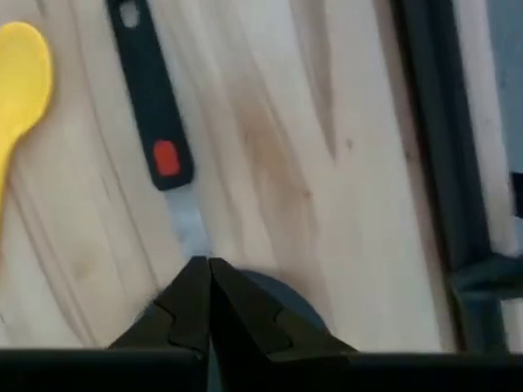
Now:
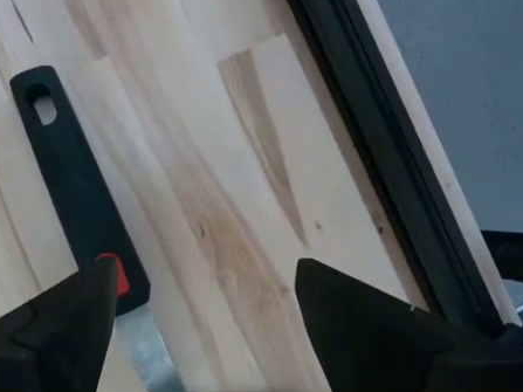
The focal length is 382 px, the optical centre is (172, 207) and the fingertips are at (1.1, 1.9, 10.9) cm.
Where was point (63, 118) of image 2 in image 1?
[142, 22]
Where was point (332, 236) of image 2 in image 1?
[361, 155]
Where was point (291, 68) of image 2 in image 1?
out of view
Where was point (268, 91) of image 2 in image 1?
[330, 10]
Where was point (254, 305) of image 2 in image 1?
[279, 203]
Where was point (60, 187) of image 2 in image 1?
[134, 80]
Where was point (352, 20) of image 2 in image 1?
out of view
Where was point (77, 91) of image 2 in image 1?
[159, 1]
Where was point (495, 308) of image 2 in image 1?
[490, 241]
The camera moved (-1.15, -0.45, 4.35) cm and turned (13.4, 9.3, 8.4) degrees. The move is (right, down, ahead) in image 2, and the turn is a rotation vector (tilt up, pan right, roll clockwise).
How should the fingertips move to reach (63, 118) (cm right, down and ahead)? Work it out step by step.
In image 1: (142, 22)
Lens distortion: small, but the shift is too small to rely on once the turn is undone
Depth ≈ 17.3 cm
Right of the camera = (x - centre x) · depth / focal length = (63 - 172) · 17.3 / 382 = -4.9 cm
Down from the camera = (y - centre y) · depth / focal length = (118 - 207) · 17.3 / 382 = -4.0 cm
From the fingertips = (right, down, depth) - fingertips = (-4.9, -4.0, 17.3) - (1.1, 1.9, 10.9) = (-6.0, -5.9, 6.4) cm
Would closing now pinch that exact spot? no
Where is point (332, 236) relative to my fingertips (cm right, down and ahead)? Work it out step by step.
In image 1: (361, 155)
Lens distortion: small
Without the rotation = (361, 155) rotated by (-13.4, -9.3, -8.4) degrees = (285, 224)
Shift in x = 285 - 332 = -47 px
Pixels from centre = 285 - 172 = 113 px
Depth = (focal length · move right - pixels from centre · move ahead) / shift = (382 · (-1.15) - 113 · 4.35) / (-47) = (-439.3 - 491.55) / (-47) = -930.85 / (-47) = 19.8 cm
Right of the camera = (x - centre x) · depth / focal length = (332 - 172) · 19.8 / 382 = 8.3 cm
Down from the camera = (y - centre y) · depth / focal length = (236 - 207) · 19.8 / 382 = 1.5 cm
From the fingertips = (right, down, depth) - fingertips = (8.3, 1.5, 19.8) - (1.1, 1.9, 10.9) = (7.2, -0.4, 8.9) cm
Would closing now pinch that exact spot? no
